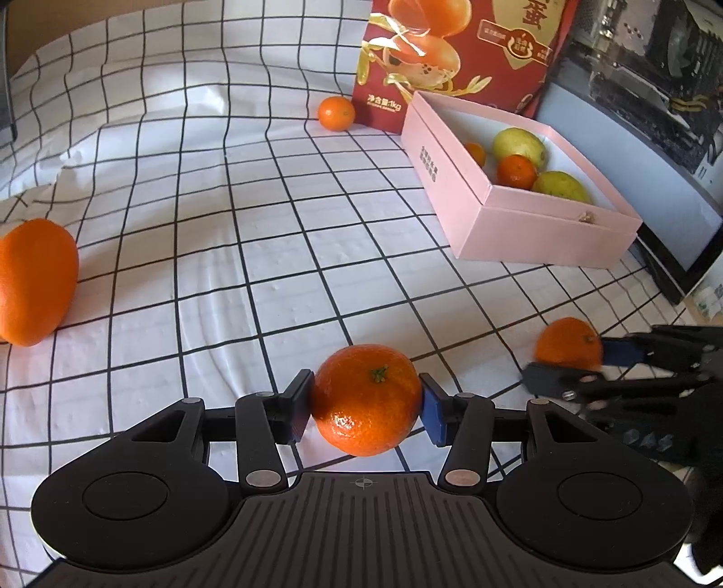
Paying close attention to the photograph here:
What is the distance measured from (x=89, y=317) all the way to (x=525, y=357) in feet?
0.957

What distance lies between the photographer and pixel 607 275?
0.928ft

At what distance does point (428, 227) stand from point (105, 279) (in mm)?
255

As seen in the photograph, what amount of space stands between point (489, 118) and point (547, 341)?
0.989 ft

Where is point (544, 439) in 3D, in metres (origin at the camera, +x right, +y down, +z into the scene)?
(0.044, 0.034, 0.069)

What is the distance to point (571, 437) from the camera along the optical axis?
0.237ft

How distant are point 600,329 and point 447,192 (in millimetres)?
175

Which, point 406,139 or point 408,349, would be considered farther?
point 406,139

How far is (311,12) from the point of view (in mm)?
295

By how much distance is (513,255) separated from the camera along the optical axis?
0.837 ft

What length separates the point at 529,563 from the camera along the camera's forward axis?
3.5 centimetres

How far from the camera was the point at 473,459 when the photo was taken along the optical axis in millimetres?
66

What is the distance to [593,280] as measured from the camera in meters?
0.273

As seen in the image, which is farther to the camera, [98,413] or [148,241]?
[148,241]

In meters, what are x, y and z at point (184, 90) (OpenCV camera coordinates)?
(-0.184, -0.215, 0.265)

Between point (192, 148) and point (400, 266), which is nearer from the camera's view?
point (400, 266)

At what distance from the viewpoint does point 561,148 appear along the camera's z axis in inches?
13.56

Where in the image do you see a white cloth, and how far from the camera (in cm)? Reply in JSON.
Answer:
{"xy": [226, 226], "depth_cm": 23.7}
